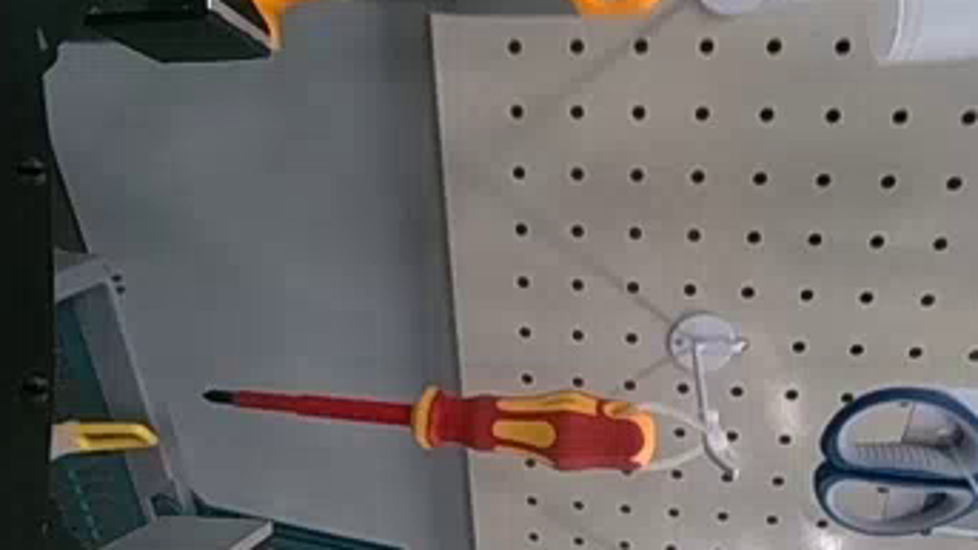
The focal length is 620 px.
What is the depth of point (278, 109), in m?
0.339
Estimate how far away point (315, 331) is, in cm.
39.2
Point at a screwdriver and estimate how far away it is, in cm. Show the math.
Location: (568, 428)
Endpoints: (429, 449), (431, 389)
Size in the image = √((431 − 429)² + (449 − 389)²) = 60 px
Real size ≈ 2.5 cm
Depth = focal length × real size / size in the image = 620 × 2.5 / 60 = 25.8 cm
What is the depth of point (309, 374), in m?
0.407
